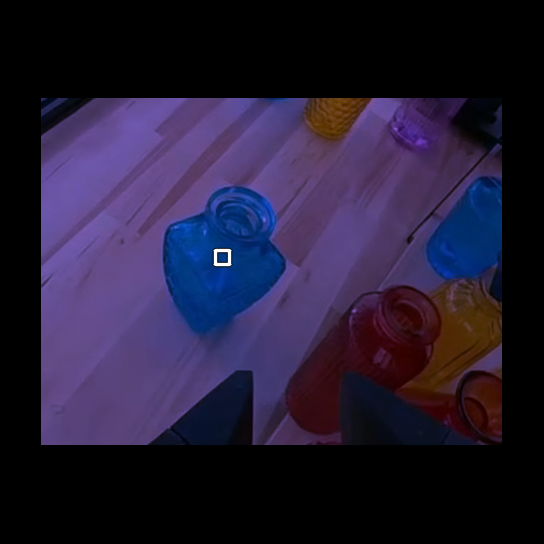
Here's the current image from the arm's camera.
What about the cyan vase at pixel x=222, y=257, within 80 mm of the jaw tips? No.
